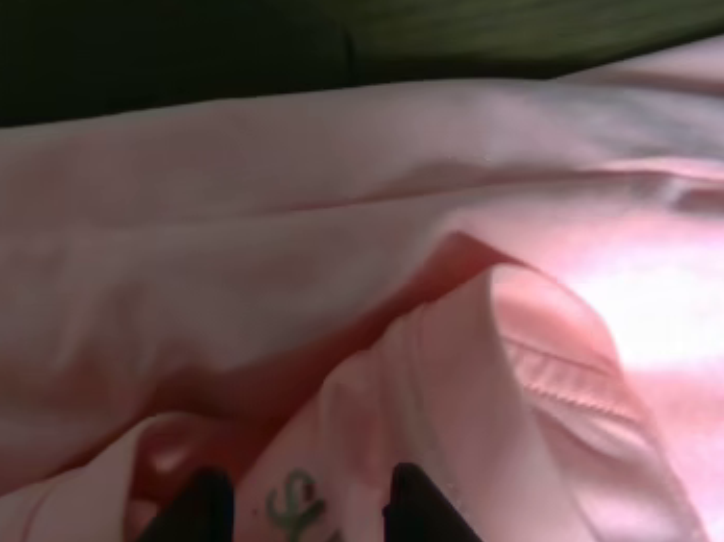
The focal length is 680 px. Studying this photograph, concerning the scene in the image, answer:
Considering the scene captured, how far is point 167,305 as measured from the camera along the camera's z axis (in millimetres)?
114

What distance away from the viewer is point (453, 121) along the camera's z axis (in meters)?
0.127

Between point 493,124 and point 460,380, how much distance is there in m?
0.050

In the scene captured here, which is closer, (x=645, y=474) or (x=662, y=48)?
(x=645, y=474)

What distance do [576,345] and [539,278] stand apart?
0.015 metres

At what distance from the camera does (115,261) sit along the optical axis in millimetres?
113

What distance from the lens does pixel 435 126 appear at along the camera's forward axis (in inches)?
4.99

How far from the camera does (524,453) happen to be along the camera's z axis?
10.4cm

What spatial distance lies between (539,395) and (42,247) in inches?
3.47

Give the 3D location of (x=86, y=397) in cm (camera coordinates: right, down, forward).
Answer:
(-4.8, 2.2, 11.3)

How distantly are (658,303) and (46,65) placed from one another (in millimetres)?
124

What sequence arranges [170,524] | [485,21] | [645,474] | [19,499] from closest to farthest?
[170,524], [19,499], [645,474], [485,21]

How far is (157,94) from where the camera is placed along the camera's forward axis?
0.412 feet

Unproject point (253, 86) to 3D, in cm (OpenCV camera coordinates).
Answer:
(-2.1, -3.6, 13.0)

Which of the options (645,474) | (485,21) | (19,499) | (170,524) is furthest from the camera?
(485,21)

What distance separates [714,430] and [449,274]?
7.3 cm

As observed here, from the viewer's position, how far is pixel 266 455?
0.351 ft

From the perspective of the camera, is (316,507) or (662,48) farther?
(662,48)

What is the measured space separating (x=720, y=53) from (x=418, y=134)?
0.075m

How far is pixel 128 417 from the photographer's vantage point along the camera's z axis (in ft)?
0.374

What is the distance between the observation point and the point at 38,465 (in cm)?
11.1

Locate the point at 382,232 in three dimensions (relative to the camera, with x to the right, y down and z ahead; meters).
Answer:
(0.003, -0.007, 0.121)

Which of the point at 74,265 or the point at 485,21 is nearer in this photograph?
the point at 74,265
